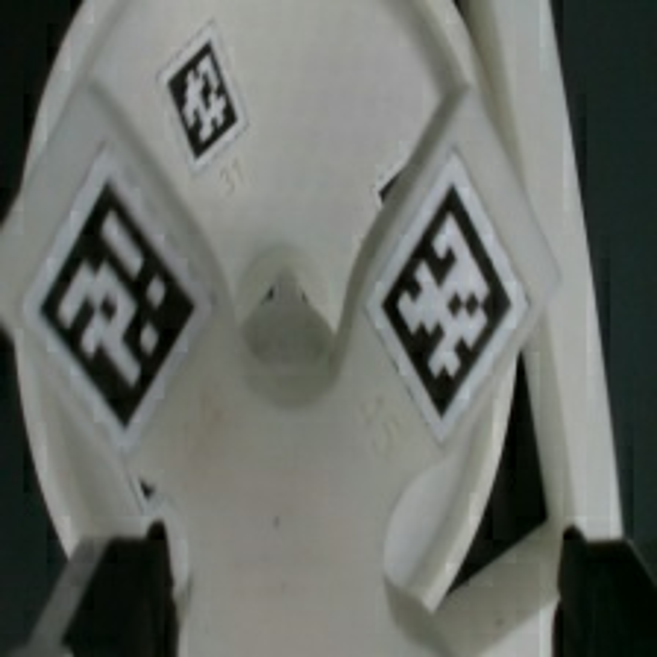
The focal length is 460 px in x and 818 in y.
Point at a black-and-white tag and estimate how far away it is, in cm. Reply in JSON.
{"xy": [450, 297], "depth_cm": 9.5}
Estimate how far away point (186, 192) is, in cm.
19.0
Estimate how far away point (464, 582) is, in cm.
23.2
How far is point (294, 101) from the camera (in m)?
0.191
